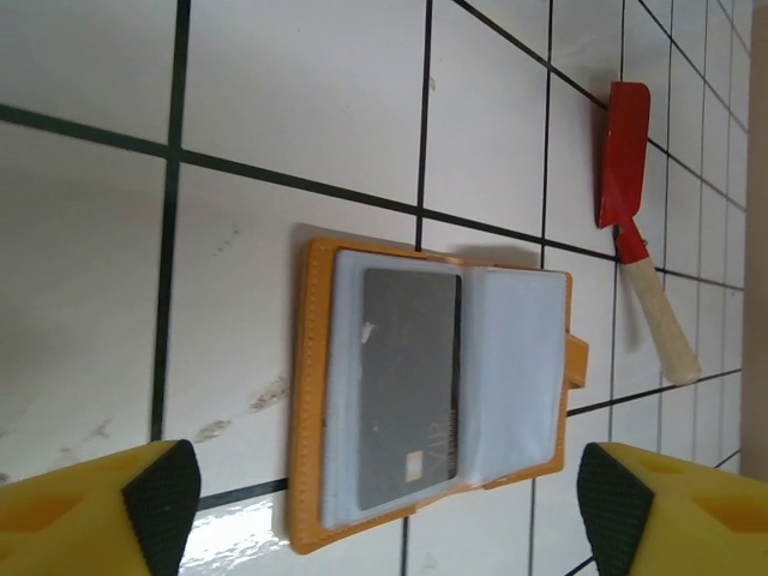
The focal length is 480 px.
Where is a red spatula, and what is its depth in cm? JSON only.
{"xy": [622, 150], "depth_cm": 30.8}
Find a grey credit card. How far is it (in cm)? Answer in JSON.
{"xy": [412, 309], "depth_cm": 18.1}
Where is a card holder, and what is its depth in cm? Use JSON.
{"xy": [460, 411], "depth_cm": 20.2}
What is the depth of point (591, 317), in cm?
30.5
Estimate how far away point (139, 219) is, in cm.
12.6
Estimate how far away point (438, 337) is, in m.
0.192
